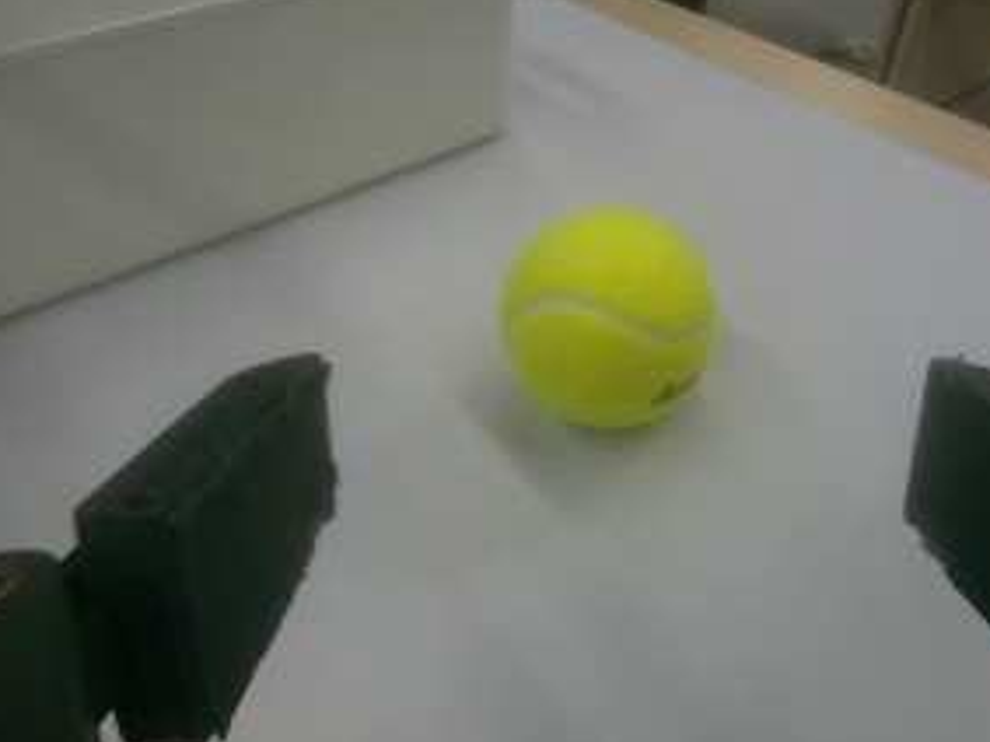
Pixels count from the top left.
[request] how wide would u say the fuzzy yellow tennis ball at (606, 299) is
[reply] 6.3 cm
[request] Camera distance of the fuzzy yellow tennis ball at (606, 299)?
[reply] 20.9 cm
